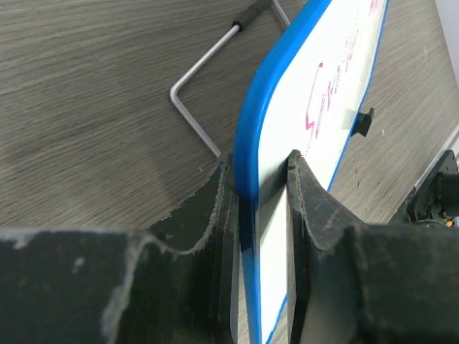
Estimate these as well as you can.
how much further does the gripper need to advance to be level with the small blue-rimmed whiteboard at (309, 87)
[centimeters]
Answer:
1.6 centimeters
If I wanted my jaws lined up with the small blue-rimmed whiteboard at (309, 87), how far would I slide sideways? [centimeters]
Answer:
right 1.8 centimeters
